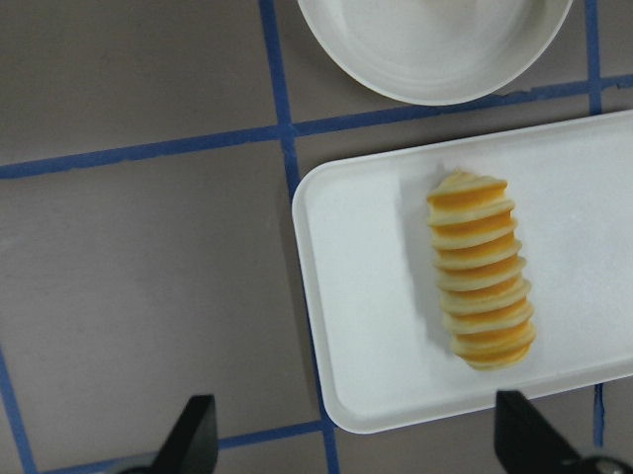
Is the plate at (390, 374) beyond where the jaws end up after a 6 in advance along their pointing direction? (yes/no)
Yes.
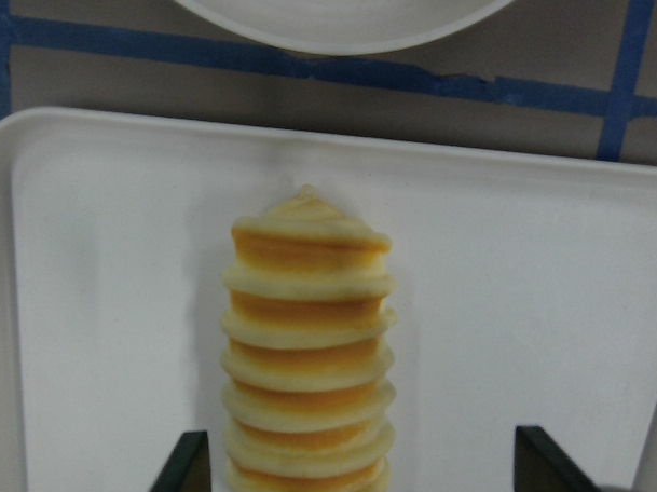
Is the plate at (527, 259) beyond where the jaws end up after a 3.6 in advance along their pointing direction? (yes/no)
No.
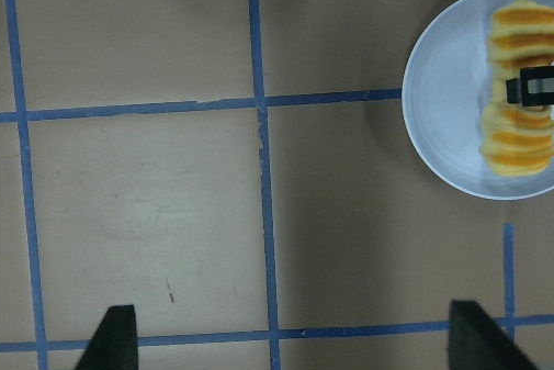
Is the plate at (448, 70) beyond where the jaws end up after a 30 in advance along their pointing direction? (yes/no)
No.
